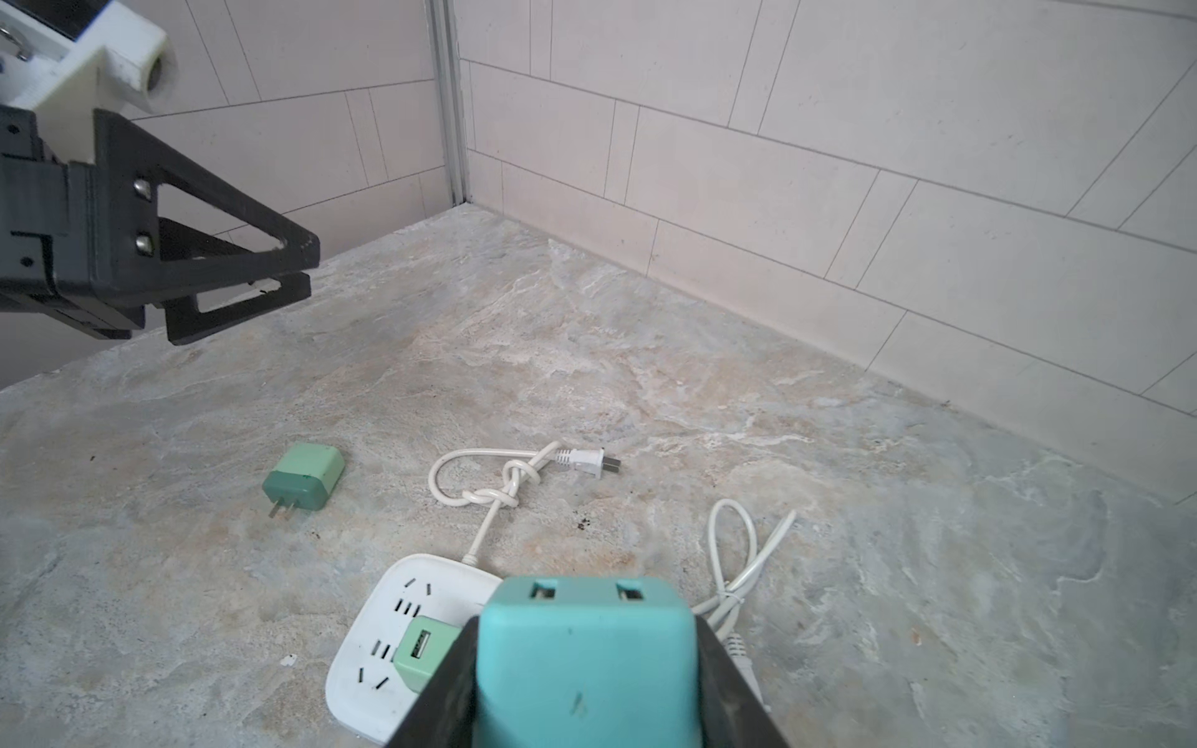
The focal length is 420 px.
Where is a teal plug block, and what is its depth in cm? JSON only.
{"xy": [588, 647], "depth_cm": 7.3}
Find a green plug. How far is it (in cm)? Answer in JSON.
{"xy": [301, 481], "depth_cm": 33.1}
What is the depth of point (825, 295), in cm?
54.4
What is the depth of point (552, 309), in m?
0.564
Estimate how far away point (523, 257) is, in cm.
65.2
